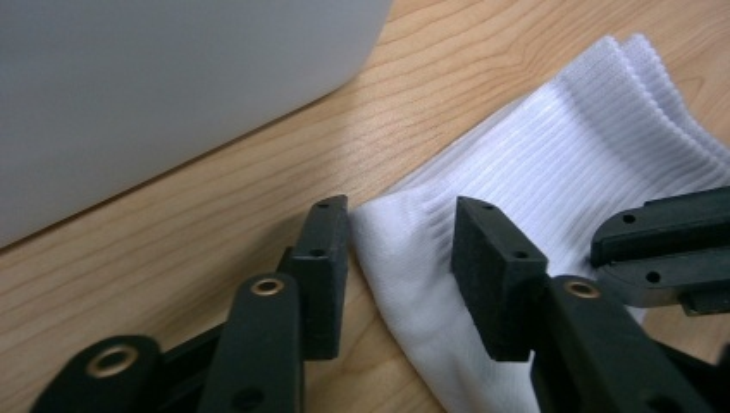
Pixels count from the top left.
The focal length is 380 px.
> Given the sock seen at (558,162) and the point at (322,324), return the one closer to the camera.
point at (322,324)
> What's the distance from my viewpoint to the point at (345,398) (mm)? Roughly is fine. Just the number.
131
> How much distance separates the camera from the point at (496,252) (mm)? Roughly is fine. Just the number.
79
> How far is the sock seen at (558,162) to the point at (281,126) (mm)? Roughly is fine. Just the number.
145
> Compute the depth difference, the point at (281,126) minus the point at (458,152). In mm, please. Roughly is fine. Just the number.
-25
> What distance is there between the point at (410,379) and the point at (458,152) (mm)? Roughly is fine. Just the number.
104
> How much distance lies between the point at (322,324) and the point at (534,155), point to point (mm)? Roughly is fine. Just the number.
158
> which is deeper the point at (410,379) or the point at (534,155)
point at (534,155)
